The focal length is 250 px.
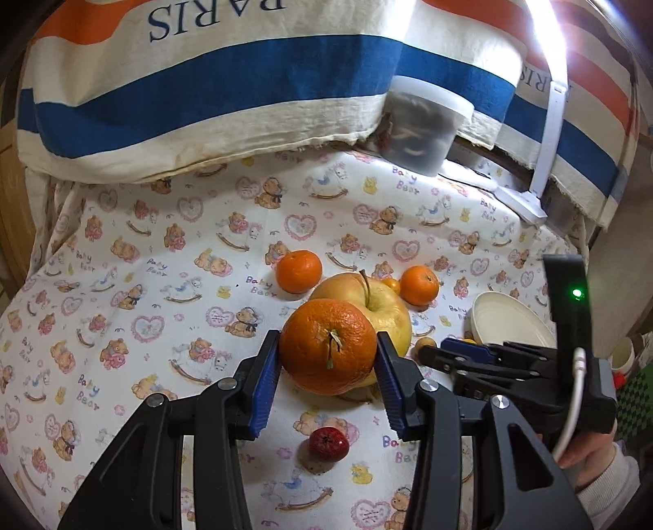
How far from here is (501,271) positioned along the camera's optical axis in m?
0.332

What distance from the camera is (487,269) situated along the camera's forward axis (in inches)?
12.87

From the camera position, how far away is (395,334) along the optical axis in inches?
6.50

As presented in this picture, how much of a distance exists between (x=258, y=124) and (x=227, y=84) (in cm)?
4.9

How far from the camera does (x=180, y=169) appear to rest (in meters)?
0.181

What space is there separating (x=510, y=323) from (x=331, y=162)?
0.340 metres

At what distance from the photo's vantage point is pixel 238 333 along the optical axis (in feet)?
0.705

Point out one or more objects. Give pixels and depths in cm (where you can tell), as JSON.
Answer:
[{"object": "bear-print cloth", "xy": [163, 285], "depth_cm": 23.1}, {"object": "lidded plastic tub", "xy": [425, 126], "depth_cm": 22.5}, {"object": "big yellow apple", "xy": [384, 310], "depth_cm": 18.0}, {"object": "white desk lamp", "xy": [547, 135]}]

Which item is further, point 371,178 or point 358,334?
point 371,178

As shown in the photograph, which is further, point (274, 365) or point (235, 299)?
point (235, 299)

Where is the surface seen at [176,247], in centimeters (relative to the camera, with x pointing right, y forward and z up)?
(-18.2, 26.6, 3.1)

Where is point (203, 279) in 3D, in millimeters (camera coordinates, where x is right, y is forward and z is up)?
(-136, 257, -8)

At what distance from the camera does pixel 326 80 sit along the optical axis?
0.168 metres

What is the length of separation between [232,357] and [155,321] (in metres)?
0.086

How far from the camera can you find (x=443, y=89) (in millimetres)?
185

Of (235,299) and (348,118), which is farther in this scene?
(235,299)

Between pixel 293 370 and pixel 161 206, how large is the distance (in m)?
0.260

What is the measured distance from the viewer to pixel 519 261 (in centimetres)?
32.5
